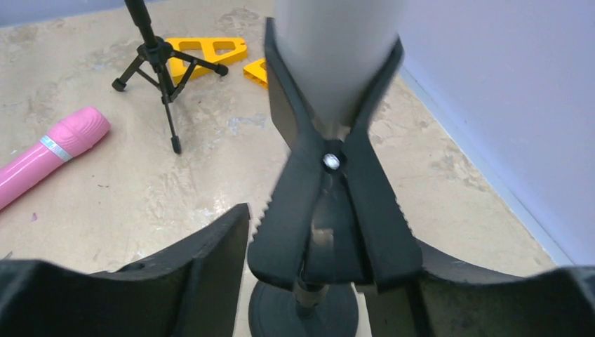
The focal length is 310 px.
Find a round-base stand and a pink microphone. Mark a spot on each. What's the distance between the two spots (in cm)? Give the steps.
Round-base stand: at (276, 321), depth ≈ 29.0 cm
Pink microphone: at (73, 136), depth ≈ 36.3 cm
Gap across the image ≈ 31.2 cm
Depth gap = 36.3 − 29.0 = 7.3 cm
Total distance = √(gap across the image² + depth gap²) = √(31.2² + 7.3²) = 32.0 cm
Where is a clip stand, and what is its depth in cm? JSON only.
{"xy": [156, 50], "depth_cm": 36.1}
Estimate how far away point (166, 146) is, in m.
0.407
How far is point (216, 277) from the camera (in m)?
0.095
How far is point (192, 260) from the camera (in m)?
0.079
